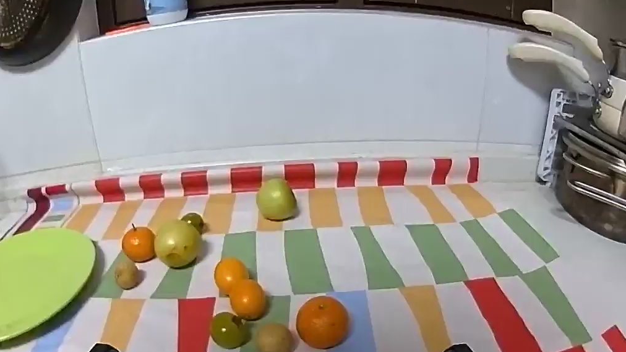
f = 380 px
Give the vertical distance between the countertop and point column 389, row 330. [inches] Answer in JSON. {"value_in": 0.0}
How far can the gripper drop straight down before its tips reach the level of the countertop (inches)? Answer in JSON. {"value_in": 5.2}
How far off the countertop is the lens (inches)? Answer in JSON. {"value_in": 9.1}
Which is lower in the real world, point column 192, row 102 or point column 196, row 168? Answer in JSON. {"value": "point column 196, row 168"}
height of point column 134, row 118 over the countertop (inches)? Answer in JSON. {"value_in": 4.7}
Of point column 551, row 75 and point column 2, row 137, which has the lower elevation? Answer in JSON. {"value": "point column 2, row 137"}
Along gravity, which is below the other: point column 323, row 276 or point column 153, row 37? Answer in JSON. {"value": "point column 323, row 276"}
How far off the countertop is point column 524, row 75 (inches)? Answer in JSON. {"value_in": 6.9}
